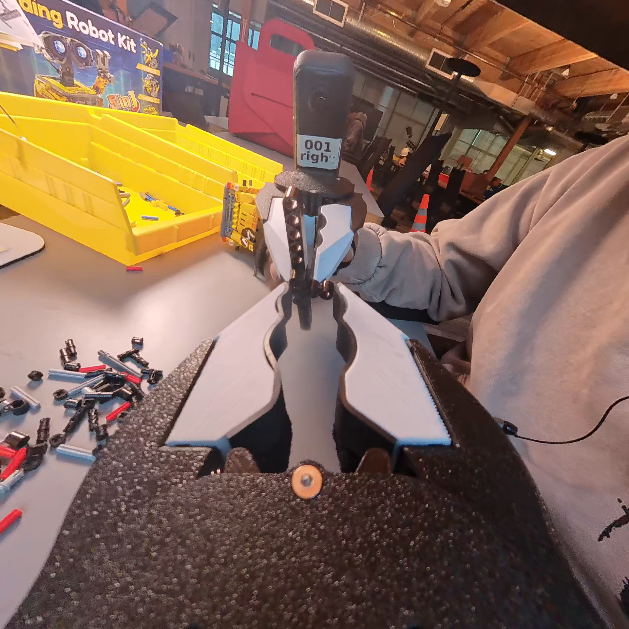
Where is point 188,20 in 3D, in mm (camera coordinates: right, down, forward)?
(-1665, -3882, 3488)

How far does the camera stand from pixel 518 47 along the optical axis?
4.527 m

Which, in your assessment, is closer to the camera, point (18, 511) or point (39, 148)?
point (18, 511)

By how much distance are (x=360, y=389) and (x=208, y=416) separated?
0.042 metres

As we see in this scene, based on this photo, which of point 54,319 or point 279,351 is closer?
point 279,351

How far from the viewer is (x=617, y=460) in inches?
7.10

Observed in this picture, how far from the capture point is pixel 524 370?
24.7cm

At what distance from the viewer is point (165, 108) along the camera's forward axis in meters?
0.752

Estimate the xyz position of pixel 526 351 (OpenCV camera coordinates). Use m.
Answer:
(0.202, 0.035, 0.251)

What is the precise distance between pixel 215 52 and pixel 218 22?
39.3cm

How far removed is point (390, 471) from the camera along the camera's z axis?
5.8cm

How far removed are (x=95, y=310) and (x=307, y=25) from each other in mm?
7123

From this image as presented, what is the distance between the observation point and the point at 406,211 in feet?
13.942

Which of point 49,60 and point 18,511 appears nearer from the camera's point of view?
point 18,511

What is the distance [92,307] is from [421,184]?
4814mm

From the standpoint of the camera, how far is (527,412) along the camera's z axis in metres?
0.233

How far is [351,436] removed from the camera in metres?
0.074

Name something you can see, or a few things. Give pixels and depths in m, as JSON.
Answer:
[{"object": "kit box", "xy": [85, 68], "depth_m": 0.441}, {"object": "beige sleeve", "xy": [425, 265], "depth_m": 0.387}, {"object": "small yellow model", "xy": [238, 218], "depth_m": 0.395}]
